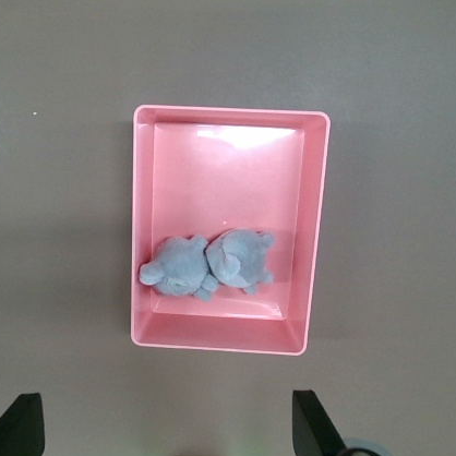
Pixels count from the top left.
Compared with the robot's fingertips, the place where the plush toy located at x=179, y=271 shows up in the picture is higher.
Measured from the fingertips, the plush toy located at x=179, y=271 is 42.9 cm away.
